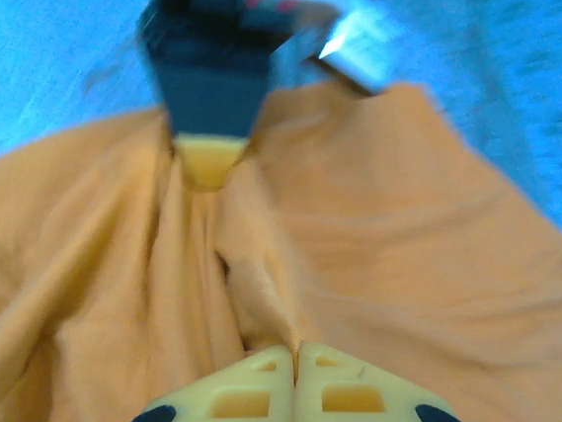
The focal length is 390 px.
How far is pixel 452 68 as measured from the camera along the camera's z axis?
1.636 feet

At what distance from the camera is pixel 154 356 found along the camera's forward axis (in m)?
0.168

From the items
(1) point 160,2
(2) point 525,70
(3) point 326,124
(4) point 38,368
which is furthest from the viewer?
(2) point 525,70

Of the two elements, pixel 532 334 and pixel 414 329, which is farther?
pixel 532 334

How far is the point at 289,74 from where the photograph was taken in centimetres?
33.0

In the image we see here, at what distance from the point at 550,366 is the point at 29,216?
0.414 m

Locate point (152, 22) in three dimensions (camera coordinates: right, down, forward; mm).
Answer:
(-59, -87, 179)

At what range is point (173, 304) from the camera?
17.7cm

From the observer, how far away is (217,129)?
19.1 cm

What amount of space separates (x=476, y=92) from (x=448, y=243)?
0.894ft

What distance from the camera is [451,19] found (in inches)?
22.60

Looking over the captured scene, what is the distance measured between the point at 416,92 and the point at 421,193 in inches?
5.31

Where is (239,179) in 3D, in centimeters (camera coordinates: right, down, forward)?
(-2.2, -1.7, 20.7)

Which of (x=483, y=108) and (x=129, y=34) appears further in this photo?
(x=483, y=108)

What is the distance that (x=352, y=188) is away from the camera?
0.305 meters

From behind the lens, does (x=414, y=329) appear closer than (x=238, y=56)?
No

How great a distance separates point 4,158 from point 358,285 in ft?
0.717

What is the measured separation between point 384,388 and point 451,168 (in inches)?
14.06

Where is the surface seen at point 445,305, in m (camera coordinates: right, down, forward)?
(0.132, 0.076, 0.302)

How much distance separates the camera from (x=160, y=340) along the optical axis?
0.558 feet

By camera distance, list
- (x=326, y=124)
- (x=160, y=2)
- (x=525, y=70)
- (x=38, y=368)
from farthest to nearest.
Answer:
(x=525, y=70)
(x=326, y=124)
(x=160, y=2)
(x=38, y=368)

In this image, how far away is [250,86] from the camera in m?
0.187

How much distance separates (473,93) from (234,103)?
425 millimetres
